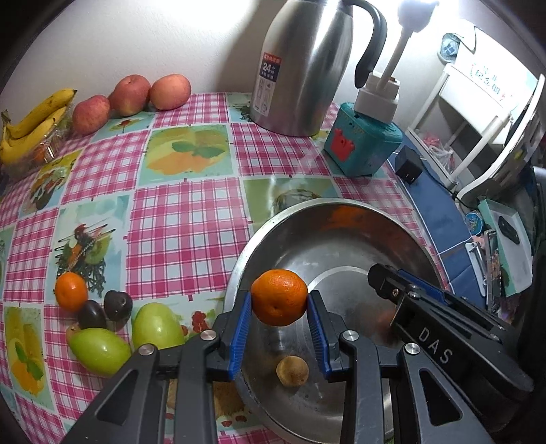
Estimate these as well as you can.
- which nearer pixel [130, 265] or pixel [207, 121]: Pixel [130, 265]
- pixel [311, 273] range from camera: 18.8 cm
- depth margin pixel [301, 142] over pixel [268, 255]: 11.6 cm
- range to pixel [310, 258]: 19.4 cm
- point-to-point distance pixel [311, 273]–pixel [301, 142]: 19.8 cm
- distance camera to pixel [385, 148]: 22.3 cm
